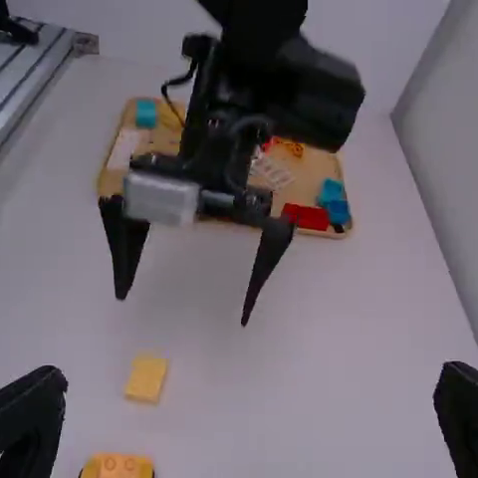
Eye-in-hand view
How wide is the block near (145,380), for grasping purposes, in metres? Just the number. 0.033
